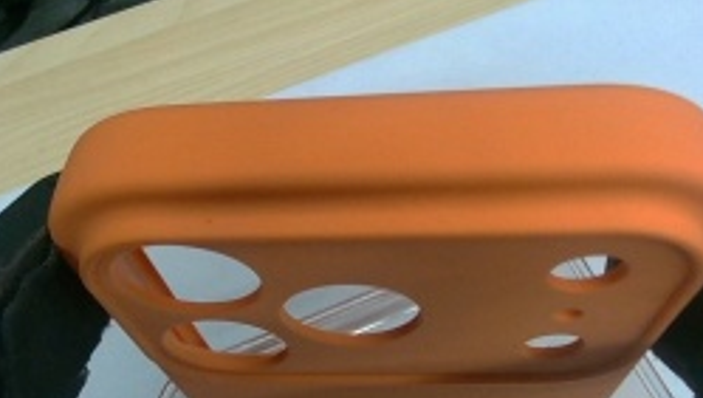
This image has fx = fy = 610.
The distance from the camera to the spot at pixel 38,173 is 26 cm.
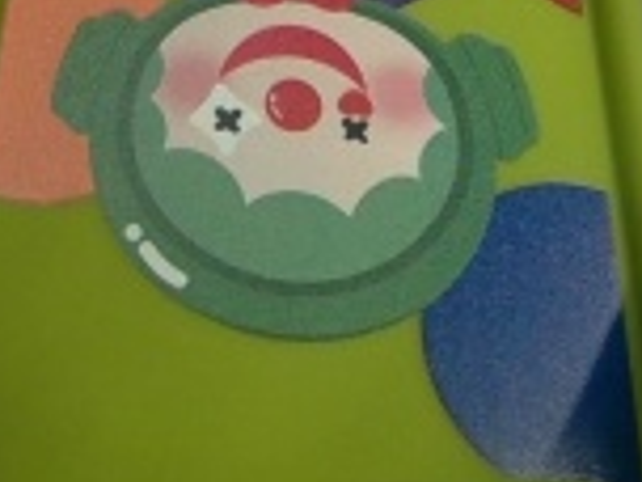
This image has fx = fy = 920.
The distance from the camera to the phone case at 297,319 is 8 cm.
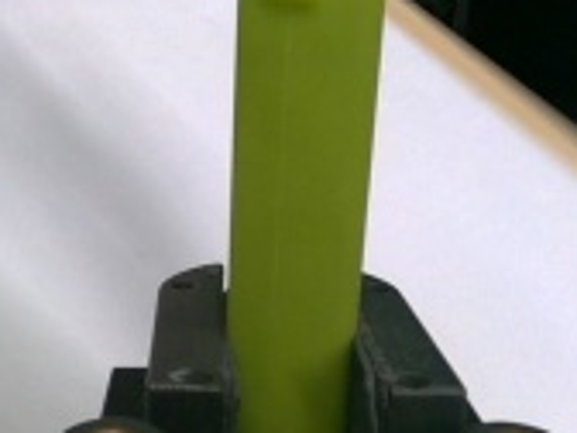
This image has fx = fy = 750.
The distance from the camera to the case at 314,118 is 8 cm.
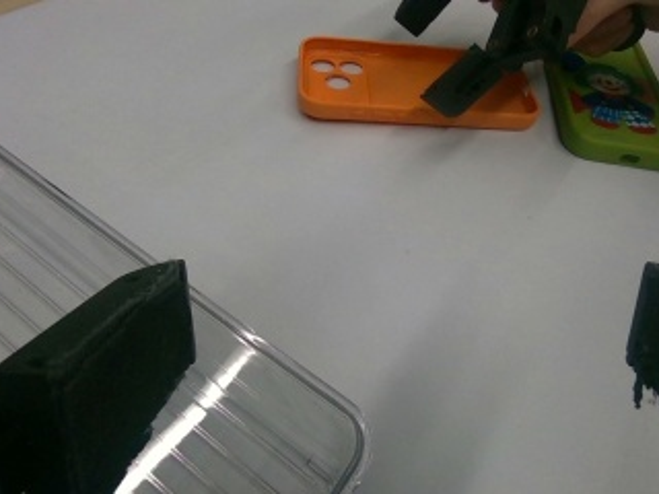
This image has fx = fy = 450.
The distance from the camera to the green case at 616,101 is 27 cm.
